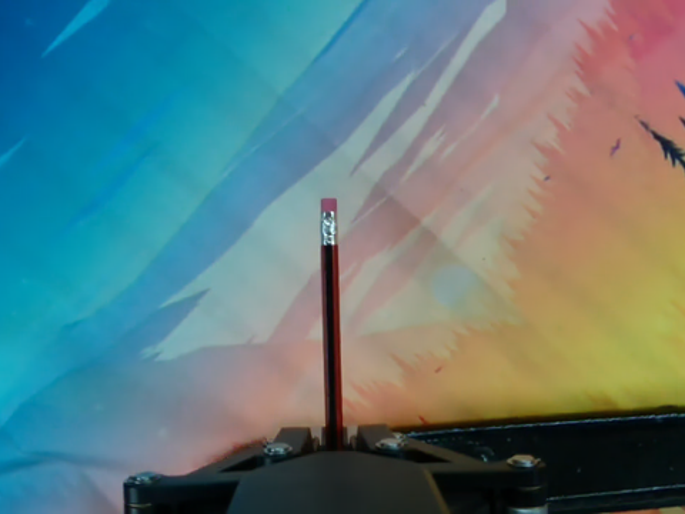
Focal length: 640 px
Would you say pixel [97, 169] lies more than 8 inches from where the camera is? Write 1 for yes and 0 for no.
1

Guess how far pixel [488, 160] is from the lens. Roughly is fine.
The camera is 31 centimeters from pixel [488, 160].

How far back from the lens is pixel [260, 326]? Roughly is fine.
Looks like 32 centimeters.

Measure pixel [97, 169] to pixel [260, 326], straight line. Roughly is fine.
The distance is about 11 centimeters.

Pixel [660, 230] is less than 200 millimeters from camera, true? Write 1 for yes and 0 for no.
0

